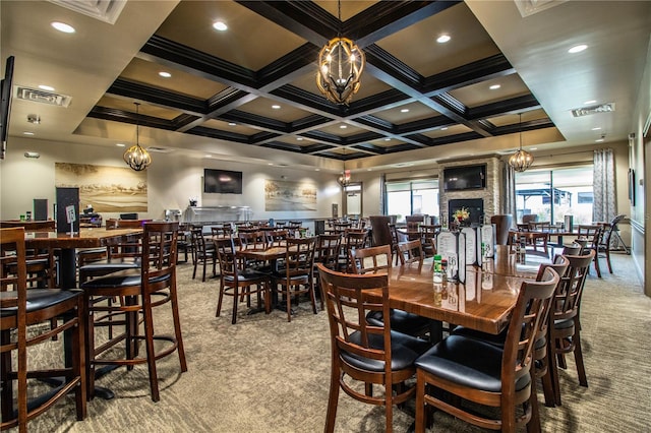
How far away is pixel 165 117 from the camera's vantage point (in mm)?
7277

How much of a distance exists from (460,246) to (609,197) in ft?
29.3

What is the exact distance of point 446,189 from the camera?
34.2ft

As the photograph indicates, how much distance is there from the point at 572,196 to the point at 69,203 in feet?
37.2

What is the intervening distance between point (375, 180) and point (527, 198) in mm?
5450

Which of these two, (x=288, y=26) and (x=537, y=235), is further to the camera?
(x=537, y=235)

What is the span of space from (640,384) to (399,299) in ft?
6.97

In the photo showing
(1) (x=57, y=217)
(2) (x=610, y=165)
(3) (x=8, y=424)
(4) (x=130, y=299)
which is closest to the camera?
(3) (x=8, y=424)

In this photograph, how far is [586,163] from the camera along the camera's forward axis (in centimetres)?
855

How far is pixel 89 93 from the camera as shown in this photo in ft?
14.3

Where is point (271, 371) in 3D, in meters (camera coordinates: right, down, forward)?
(-0.43, 1.22, 2.41)

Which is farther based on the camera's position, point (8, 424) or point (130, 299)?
point (130, 299)

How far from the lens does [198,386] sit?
87.0 inches

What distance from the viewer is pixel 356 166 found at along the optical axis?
11977 mm

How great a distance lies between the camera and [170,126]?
7555 millimetres

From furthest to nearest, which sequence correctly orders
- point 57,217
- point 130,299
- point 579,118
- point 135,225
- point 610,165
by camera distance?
point 610,165
point 579,118
point 135,225
point 130,299
point 57,217

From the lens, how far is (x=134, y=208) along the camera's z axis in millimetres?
8078

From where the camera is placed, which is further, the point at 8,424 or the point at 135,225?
the point at 135,225

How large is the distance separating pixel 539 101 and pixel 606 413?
186 inches

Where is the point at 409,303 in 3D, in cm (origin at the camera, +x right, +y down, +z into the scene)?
(40, 42, 148)

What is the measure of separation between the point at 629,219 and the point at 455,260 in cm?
884

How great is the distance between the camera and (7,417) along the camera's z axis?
5.84ft

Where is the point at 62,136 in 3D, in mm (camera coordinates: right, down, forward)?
(-5677, -1724, 6645)
